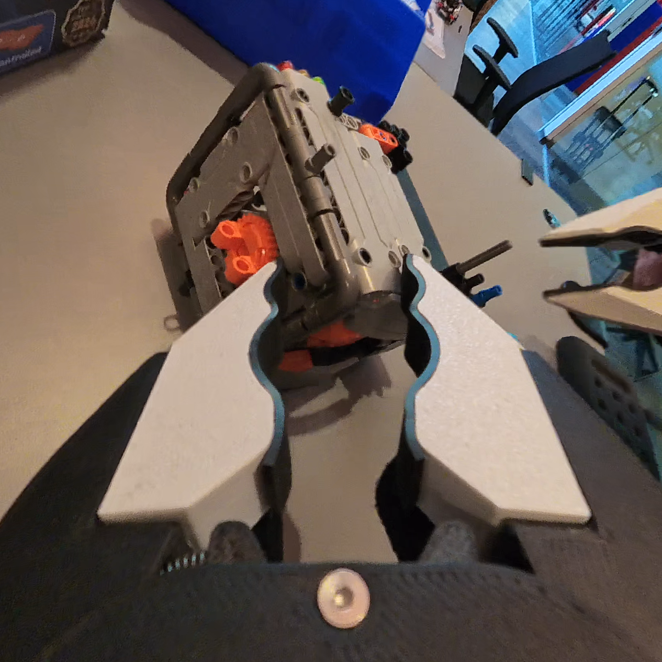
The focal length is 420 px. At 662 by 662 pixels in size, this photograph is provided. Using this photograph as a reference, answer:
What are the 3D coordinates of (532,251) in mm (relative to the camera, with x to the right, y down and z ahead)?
(213, -86, 431)

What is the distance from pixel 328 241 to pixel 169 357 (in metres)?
0.061

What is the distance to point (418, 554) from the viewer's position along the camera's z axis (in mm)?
212

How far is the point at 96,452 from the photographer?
0.074 meters

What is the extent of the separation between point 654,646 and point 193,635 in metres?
0.052

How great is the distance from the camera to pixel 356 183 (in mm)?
149

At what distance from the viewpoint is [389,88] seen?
10.91 inches

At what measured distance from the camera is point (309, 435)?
208 mm

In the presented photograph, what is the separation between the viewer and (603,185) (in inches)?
143.56

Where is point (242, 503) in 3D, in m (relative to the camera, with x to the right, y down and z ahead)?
(-0.014, 0.028, 0.071)

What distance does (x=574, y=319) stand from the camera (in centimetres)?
41.5

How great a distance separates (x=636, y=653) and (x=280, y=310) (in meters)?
0.104

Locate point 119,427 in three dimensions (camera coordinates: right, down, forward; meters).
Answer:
(-0.037, 0.017, 0.078)

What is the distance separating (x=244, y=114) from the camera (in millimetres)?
152

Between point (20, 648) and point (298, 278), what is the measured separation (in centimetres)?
10.6

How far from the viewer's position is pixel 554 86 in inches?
68.64
